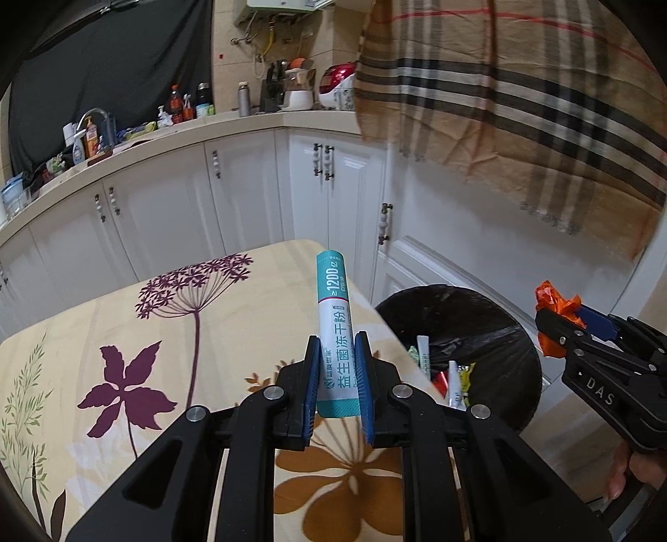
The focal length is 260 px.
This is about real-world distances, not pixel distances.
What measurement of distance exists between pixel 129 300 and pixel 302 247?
0.259 metres

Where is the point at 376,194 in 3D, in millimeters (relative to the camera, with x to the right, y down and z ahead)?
(105, -227, 651)

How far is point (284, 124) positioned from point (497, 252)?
90.1 cm

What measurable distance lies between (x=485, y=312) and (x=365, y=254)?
0.471m

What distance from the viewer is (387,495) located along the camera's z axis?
0.121 metres

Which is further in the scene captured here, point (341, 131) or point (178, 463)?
point (341, 131)

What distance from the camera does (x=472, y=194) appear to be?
421 mm

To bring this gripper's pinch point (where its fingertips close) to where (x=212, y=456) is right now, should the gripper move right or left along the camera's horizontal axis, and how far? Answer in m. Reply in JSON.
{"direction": "left", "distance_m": 0.036}

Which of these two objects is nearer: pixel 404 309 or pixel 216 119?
pixel 404 309

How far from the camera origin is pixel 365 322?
0.793 feet

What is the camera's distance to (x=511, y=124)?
25.4 cm

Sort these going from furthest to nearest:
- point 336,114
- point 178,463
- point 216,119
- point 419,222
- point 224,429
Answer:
1. point 216,119
2. point 336,114
3. point 419,222
4. point 224,429
5. point 178,463

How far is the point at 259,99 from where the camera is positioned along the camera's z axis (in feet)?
3.817

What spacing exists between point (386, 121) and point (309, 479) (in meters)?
0.587

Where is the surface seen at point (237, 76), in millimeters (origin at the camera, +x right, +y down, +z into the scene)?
(-569, -1162, 1033)

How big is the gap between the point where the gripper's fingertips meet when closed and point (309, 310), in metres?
0.128

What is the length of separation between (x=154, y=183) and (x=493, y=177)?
3.409 feet

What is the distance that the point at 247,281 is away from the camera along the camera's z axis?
0.291 meters

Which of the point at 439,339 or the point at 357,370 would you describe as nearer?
the point at 357,370

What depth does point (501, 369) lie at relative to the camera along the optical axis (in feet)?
1.043

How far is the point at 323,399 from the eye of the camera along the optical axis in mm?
99

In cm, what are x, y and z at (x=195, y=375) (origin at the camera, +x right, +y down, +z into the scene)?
(-12.6, 8.5, 19.1)

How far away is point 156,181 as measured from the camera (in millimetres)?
733

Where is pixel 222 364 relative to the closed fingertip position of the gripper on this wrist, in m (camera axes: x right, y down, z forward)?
(-0.101, 0.040, 0.072)

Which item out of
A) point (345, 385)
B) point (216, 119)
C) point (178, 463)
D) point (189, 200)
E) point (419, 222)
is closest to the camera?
point (178, 463)

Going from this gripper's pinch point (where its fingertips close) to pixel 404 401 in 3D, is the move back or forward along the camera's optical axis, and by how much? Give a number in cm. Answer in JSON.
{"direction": "back", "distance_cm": 5.8}

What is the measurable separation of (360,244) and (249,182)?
1.842 feet
